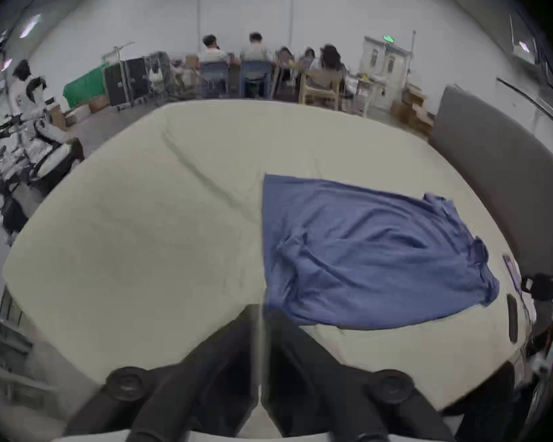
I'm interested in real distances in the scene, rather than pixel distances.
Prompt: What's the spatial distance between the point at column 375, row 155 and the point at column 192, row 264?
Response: Around 810 mm.

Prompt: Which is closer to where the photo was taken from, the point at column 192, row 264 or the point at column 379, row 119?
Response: The point at column 192, row 264 is closest.

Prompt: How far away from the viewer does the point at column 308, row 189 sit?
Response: Depth: 478 mm.

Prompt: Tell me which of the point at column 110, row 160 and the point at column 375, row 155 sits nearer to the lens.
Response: The point at column 110, row 160 is nearer.

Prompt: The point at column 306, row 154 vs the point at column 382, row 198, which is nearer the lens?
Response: The point at column 382, row 198, I think.

